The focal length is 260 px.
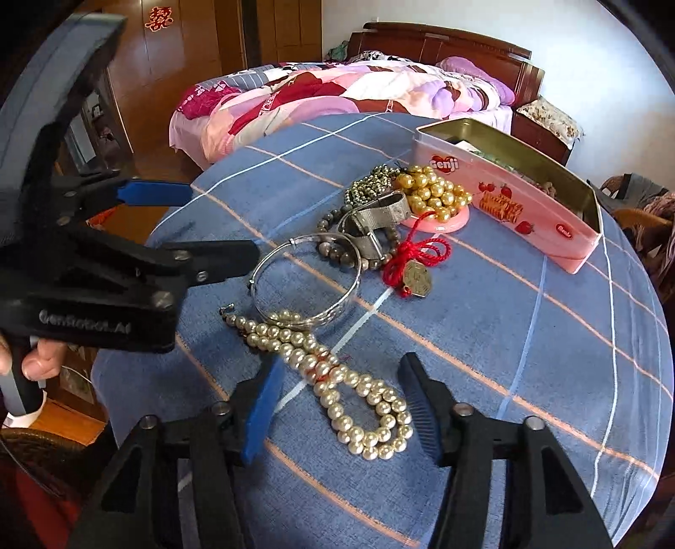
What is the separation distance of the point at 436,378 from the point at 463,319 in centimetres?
4.1

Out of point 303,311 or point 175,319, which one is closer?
point 175,319

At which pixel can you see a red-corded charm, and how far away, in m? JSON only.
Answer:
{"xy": [416, 270], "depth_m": 0.150}

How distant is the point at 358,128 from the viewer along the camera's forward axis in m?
0.29

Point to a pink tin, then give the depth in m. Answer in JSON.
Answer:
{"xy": [506, 198], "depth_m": 0.175}

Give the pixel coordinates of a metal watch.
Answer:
(371, 219)

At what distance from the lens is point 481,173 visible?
18.0cm

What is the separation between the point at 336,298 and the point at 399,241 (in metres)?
0.06

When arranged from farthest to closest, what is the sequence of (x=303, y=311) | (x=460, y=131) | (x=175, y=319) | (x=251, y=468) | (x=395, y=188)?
(x=460, y=131) > (x=395, y=188) > (x=303, y=311) > (x=251, y=468) > (x=175, y=319)

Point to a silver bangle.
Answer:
[304,278]

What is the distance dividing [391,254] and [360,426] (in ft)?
0.34

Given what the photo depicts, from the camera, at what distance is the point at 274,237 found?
17.4cm

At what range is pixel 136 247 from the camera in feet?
0.23

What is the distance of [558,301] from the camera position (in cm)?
14.3

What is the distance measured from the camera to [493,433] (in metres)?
0.06

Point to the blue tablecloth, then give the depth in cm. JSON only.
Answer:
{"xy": [527, 338], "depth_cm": 12.8}

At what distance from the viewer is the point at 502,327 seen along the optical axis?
133mm

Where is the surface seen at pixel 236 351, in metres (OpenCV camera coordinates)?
(-0.053, 0.031, 0.122)

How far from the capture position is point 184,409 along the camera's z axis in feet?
0.33

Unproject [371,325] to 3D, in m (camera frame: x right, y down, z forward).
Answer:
(0.016, 0.018, 0.136)

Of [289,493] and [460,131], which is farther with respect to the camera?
[460,131]

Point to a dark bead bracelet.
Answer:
[338,249]
